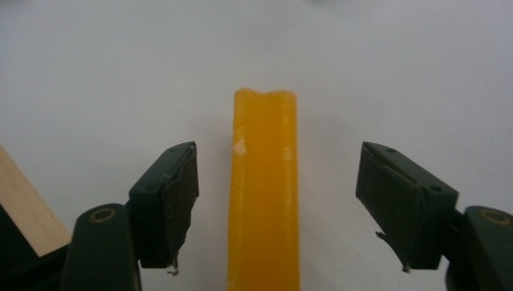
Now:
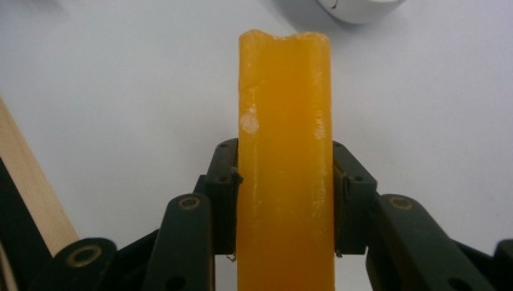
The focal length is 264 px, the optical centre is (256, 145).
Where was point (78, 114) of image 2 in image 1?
[55, 106]
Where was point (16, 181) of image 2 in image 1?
out of view
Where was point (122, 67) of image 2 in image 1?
[98, 50]
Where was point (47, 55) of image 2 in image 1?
[12, 48]
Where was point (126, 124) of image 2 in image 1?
[110, 108]
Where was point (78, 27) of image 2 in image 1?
[43, 15]
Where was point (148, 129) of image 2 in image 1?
[135, 110]
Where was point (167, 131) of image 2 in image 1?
[157, 109]
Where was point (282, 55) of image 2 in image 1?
moved
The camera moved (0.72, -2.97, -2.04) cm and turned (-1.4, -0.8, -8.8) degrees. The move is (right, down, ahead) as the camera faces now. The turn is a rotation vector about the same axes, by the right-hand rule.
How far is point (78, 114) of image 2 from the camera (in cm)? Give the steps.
Match in image 1: (55, 106)
Lens distortion: small
Without the rotation = (55, 106) rotated by (1.4, 0.8, 8.8) degrees = (68, 70)
Shift in y = 70 - 114 = -44 px
Pixels from centre = 70 - 145 = -75 px
Depth = (focal length · move down - pixels from centre · move ahead) / shift = (264 · (-2.97) - (-75) · (-2.04)) / (-44) = (-784.08 - 153) / (-44) = -937.08 / (-44) = 21.3 cm
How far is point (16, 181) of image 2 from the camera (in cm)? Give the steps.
Match in image 1: out of view, so can't triangulate
Depth by eye ≈ 20.1 cm
